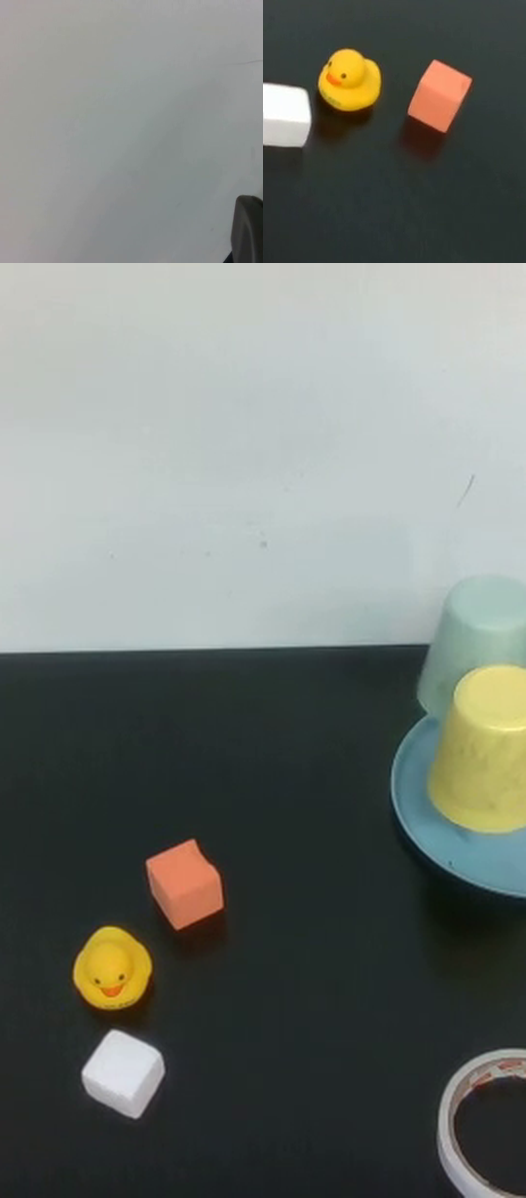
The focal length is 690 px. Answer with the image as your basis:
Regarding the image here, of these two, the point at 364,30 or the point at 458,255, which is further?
the point at 364,30

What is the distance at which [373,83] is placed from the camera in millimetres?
523

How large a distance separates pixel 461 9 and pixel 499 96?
0.11m

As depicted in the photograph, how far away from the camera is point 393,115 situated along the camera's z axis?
0.53 meters

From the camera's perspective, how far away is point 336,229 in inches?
17.29

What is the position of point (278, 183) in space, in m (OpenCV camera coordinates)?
(-0.075, 0.034, 0.453)

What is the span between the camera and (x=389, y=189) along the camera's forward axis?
1.562 ft

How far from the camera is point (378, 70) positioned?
0.53 m

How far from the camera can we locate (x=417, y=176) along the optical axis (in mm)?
492

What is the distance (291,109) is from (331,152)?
0.04 meters

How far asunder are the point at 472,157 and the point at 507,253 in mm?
87

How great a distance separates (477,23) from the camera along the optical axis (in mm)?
645

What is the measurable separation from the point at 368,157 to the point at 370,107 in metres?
0.05

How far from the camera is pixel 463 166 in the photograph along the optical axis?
1.679ft

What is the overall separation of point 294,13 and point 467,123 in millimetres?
166

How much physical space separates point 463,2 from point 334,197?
11.12 inches

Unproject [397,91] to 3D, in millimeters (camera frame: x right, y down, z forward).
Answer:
(3, -31, 548)

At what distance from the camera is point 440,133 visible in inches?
20.82

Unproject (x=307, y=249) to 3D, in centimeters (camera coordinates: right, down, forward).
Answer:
(-5.3, 7.3, 42.3)

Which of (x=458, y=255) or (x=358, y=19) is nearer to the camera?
(x=458, y=255)

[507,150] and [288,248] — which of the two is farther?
[507,150]
